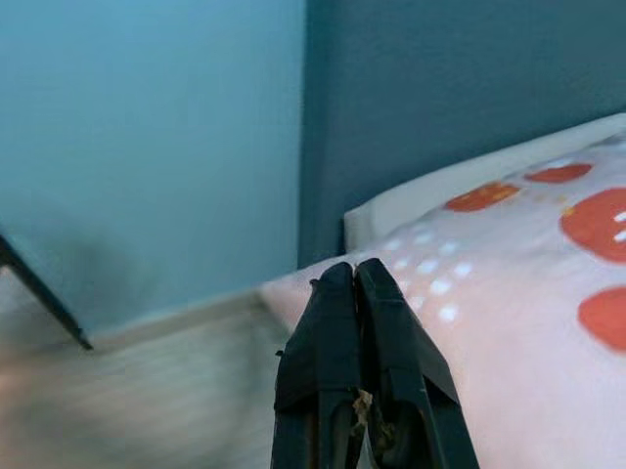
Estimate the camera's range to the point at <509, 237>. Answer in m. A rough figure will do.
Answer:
0.32 metres.
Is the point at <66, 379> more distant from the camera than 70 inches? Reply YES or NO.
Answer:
NO.
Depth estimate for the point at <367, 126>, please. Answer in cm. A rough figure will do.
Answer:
45 centimetres.
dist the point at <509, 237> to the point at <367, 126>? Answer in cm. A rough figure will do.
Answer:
21 centimetres.
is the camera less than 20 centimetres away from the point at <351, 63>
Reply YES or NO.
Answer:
NO.
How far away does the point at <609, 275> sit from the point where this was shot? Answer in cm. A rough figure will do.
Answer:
26 centimetres.
